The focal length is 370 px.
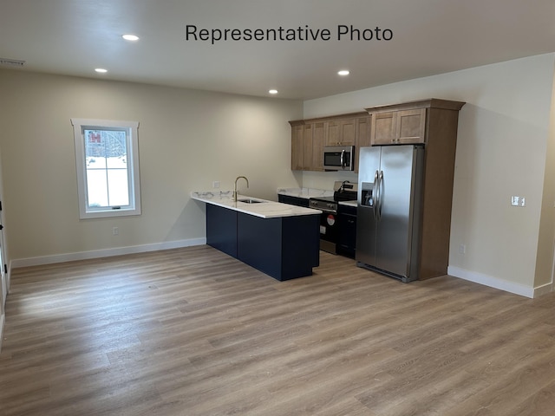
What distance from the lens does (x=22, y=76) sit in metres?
5.01

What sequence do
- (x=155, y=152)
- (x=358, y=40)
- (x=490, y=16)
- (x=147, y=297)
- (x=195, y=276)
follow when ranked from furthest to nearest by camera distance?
(x=155, y=152) → (x=195, y=276) → (x=147, y=297) → (x=358, y=40) → (x=490, y=16)

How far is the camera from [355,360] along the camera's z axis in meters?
2.90

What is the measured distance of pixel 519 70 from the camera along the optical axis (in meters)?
4.18

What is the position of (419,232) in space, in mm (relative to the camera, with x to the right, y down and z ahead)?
(1802, 314, 4754)

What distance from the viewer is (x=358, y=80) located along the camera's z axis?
213 inches

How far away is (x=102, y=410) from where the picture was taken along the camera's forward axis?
2.31m

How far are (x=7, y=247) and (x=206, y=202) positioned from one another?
277cm

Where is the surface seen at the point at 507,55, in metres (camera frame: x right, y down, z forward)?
(2.48, -1.65, 4.02)

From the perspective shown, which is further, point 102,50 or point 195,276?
point 195,276

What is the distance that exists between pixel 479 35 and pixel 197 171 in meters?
4.53

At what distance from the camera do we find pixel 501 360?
2.94 metres

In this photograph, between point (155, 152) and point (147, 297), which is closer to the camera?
point (147, 297)

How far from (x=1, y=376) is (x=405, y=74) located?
17.4 feet

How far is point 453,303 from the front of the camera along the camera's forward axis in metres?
4.07

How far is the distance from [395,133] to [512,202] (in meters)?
1.59

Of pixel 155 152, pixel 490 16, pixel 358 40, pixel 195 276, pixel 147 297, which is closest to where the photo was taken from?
pixel 490 16

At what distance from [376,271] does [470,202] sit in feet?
4.93

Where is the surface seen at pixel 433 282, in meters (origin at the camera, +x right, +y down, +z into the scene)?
(1.99, 0.95, 4.79)

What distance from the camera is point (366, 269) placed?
17.4 feet

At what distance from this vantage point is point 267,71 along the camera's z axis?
4848 millimetres

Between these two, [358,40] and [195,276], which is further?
[195,276]

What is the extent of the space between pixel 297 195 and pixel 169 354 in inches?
182
